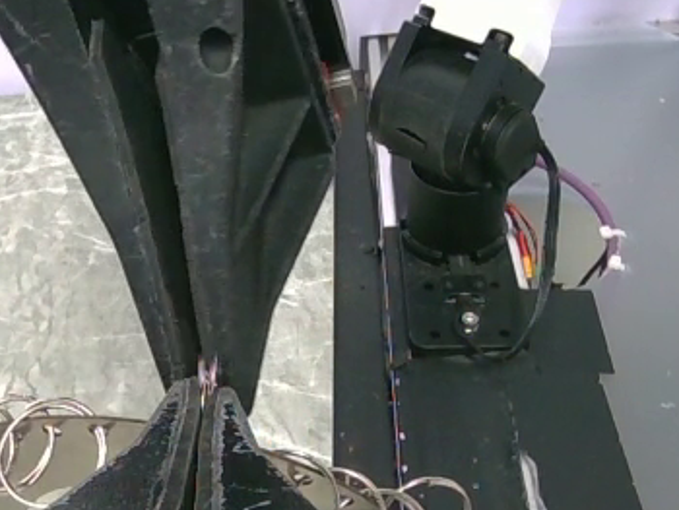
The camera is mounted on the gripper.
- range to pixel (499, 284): 19 inches
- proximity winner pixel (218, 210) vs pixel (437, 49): pixel (218, 210)
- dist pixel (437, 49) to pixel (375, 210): 6 inches
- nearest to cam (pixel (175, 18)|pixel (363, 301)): pixel (175, 18)
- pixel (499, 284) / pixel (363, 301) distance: 3 inches
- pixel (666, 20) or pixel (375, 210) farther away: pixel (666, 20)
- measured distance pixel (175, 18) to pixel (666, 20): 27 inches
